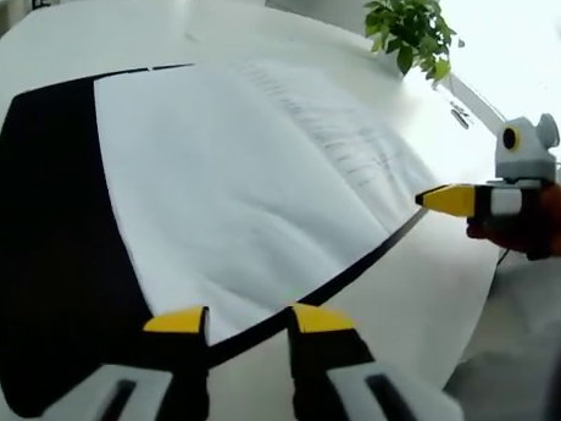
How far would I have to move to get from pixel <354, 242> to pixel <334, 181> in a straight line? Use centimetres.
6.1
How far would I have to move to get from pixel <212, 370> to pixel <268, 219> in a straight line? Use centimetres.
10.6
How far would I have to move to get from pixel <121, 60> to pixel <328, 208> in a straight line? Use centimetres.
32.4
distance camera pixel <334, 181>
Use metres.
0.226
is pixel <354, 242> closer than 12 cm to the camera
Nope.
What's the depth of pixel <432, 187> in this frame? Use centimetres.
29.0
